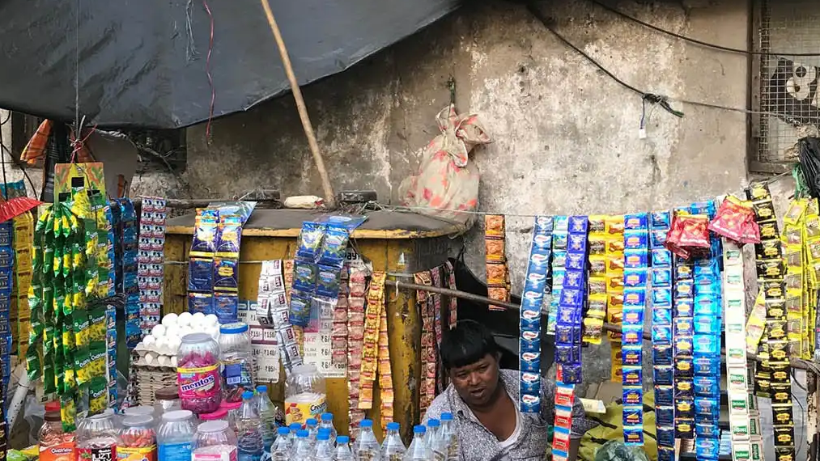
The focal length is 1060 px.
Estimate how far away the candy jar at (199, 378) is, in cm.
425.4
